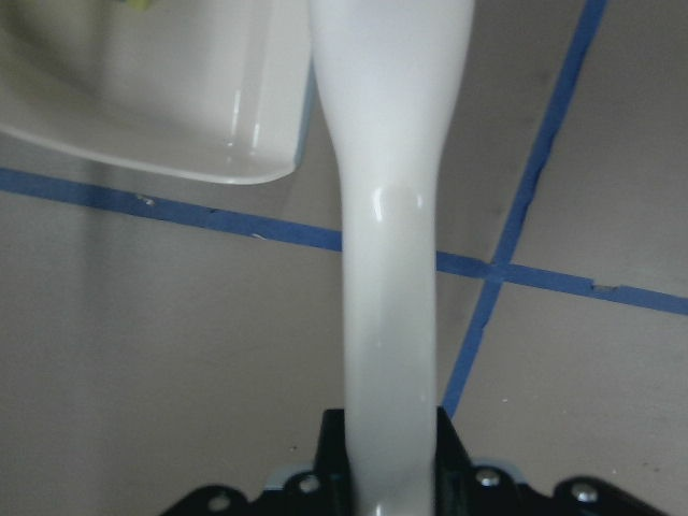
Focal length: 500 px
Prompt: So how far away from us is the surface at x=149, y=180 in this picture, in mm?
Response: 213

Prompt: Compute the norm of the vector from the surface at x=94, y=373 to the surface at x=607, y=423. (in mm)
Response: 283

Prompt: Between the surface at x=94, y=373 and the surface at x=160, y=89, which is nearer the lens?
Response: surface at x=160, y=89

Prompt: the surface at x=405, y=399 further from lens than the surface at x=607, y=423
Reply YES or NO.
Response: NO.

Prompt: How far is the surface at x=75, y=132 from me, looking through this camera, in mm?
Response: 202

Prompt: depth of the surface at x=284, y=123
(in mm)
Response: 212

